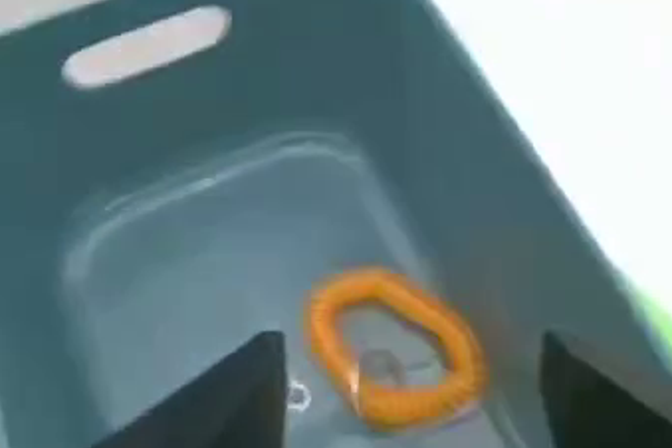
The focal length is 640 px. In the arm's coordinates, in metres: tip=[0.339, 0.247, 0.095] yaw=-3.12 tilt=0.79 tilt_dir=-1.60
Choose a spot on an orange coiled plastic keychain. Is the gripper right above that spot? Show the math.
Orange coiled plastic keychain: at (391, 347)
Going straight down, the gripper lands at: (368, 435)
Gap right in the picture ≈ 0.008 m
Gap up in the picture ≈ 0.027 m
Picture right, in the arm's axes = (cos(yaw), sin(yaw)) = (cos(-3.12), sin(-3.12)) = (-1.000, -0.022)
Picture up, in the arm's axes = (-sin(yaw), cos(yaw)) = (0.022, -1.000)
Move = gap right × picture right + gap up × picture up = 0.008 × (-1.000, -0.022) + 0.027 × (0.022, -1.000) = (-0.007, -0.027) m
Goal = tip + move = (0.339, 0.247) + (-0.007, -0.027) = (0.332, 0.220) m
Distance to move = √((-0.007)² + (-0.027)²) = 0.028 m
Lined up (within 0.02 m)? 0.028 ≥ 0.02, so no
